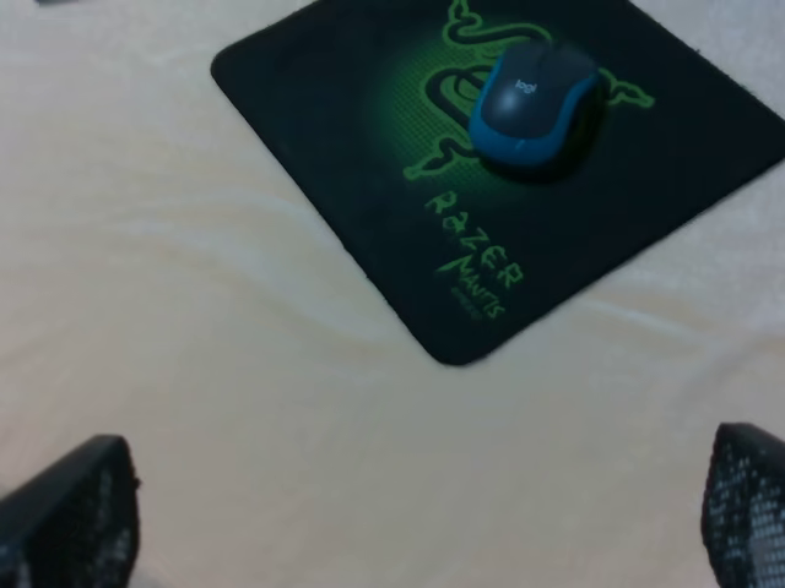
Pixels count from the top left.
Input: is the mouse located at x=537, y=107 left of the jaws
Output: No.
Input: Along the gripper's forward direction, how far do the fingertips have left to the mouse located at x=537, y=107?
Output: Still 31.9 cm.
